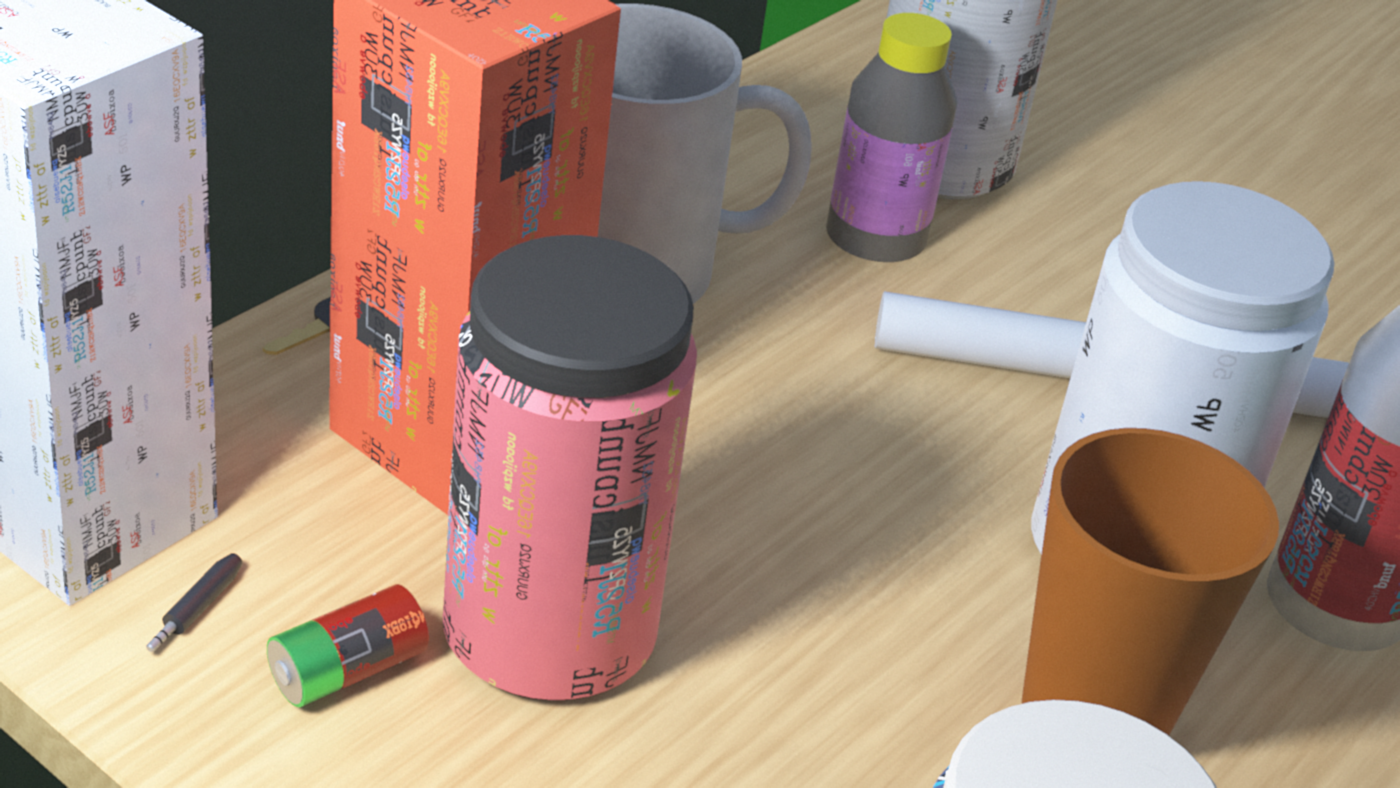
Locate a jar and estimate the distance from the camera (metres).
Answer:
(566, 464), 0.690 metres

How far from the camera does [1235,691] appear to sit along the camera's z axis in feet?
2.65

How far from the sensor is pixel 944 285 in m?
0.99

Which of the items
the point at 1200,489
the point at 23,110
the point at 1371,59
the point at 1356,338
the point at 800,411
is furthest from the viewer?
the point at 1371,59

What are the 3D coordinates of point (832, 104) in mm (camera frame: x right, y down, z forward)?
(67, -147, 1104)

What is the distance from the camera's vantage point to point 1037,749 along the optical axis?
62.3cm

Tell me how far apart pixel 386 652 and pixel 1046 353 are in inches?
12.96

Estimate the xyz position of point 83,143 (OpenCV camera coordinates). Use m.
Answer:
(-0.190, -0.077, 0.670)

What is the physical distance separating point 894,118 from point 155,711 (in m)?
0.41

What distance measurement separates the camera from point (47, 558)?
767 millimetres

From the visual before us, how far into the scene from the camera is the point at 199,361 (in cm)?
76.4

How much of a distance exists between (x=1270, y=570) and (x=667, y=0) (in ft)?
2.86

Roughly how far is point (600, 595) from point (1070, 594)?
0.514 feet

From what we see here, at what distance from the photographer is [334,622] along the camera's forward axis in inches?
29.36

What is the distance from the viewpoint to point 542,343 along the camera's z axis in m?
0.67

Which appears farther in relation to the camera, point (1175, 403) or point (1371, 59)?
point (1371, 59)

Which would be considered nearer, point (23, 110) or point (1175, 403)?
point (23, 110)

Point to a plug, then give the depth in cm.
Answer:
(197,598), 77.1 cm

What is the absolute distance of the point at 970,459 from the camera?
35.25 inches
